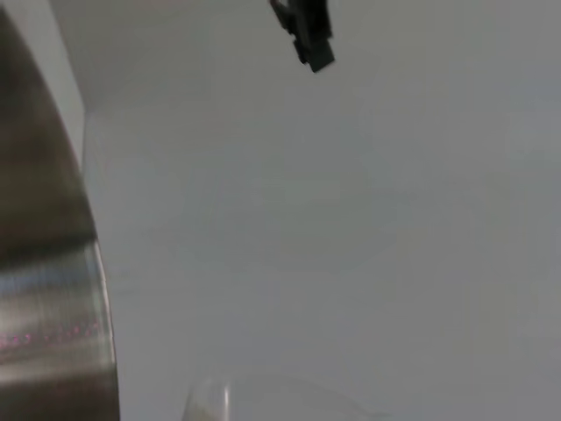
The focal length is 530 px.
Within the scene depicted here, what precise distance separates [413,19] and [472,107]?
0.391ft

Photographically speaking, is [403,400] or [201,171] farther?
[201,171]

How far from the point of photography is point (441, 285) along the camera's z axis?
0.555m

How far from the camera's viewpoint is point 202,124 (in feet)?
1.861

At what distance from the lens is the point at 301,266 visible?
22.14 inches

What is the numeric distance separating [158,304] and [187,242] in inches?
2.87

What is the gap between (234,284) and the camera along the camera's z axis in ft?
1.810

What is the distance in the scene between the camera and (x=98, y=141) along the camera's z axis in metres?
0.561

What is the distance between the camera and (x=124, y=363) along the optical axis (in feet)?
1.680

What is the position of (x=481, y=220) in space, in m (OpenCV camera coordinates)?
(0.216, 0.010, 0.592)

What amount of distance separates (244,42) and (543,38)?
32.2cm

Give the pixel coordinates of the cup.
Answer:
(264, 399)

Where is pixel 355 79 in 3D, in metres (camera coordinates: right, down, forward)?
(0.074, -0.142, 0.569)

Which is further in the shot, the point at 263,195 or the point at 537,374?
the point at 263,195

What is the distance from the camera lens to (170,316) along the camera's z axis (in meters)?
0.536

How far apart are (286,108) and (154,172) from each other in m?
0.158

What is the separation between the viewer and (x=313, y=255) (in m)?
0.568
